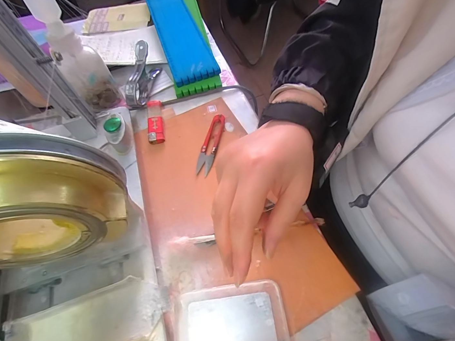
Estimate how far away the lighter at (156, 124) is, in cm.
39.6
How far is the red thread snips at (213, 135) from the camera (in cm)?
37.0
